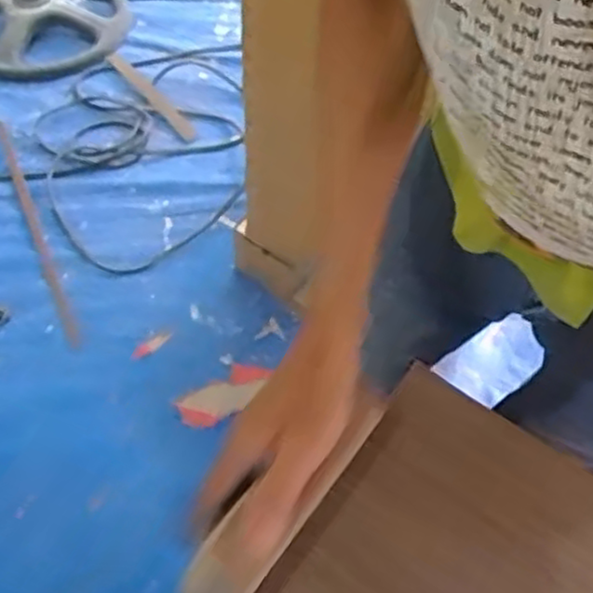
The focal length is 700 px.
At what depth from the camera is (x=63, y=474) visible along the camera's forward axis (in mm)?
1240

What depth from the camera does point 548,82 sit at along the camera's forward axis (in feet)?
0.783

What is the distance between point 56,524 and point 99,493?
0.081 m

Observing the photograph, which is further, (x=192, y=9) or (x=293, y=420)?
(x=192, y=9)

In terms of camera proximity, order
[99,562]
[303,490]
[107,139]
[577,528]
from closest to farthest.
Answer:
1. [303,490]
2. [577,528]
3. [99,562]
4. [107,139]

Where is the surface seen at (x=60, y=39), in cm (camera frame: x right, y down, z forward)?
(-61.3, -66.9, 181.5)

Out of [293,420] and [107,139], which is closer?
[293,420]

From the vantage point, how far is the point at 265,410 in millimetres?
419

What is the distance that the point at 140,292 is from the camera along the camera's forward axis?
4.595ft

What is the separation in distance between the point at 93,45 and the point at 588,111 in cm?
180.6

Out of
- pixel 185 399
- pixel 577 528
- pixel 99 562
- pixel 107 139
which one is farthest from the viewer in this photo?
pixel 107 139

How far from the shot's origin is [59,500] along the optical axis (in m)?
1.220

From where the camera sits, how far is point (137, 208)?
5.002 feet

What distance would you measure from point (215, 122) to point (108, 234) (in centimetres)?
39.9

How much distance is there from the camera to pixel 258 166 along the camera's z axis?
1.233 meters

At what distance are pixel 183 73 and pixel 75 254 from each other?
58.9cm

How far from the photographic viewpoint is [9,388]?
1320 mm

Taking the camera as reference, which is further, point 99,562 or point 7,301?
point 7,301

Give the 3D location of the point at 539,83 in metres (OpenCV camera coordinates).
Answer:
(0.085, -0.075, 0.241)

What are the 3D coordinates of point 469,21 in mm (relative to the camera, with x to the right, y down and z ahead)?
(63, -99, 249)

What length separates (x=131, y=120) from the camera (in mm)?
1677

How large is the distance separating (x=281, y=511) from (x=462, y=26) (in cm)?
26.8

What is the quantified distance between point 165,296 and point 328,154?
0.994 metres
